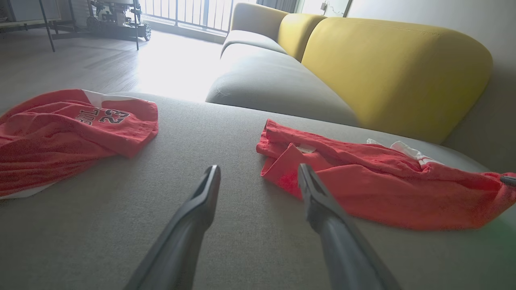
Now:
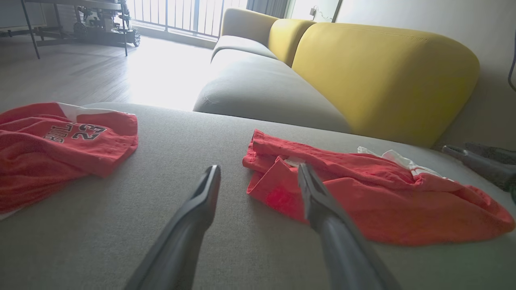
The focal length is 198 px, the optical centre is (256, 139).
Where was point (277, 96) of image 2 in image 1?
[287, 89]
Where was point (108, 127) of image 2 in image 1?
[131, 113]
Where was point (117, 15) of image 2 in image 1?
[129, 9]
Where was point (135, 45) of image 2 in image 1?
[146, 39]
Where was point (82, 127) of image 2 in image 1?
[108, 112]
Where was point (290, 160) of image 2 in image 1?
[301, 147]
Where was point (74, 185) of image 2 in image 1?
[103, 163]
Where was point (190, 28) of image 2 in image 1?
[200, 22]
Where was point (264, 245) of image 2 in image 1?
[278, 221]
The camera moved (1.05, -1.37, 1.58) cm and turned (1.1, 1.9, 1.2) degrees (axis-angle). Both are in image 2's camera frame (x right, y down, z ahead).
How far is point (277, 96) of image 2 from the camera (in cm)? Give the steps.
Same point in image 1: (287, 89)
Lens distortion: small
Without the rotation = (287, 89) rotated by (-1.1, -1.9, -1.2) degrees = (279, 93)
Disparity in y = 93 - 96 = -3 px, too small to triangulate
Estimated depth ≈ 71.7 cm
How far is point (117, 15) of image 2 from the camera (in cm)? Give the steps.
Same point in image 1: (129, 9)
Lens distortion: small
Without the rotation = (129, 9) rotated by (-1.1, -1.9, -1.2) degrees = (118, 14)
Disparity in x = 118 - 117 = 1 px, too small to triangulate
Estimated depth ≈ 221.8 cm
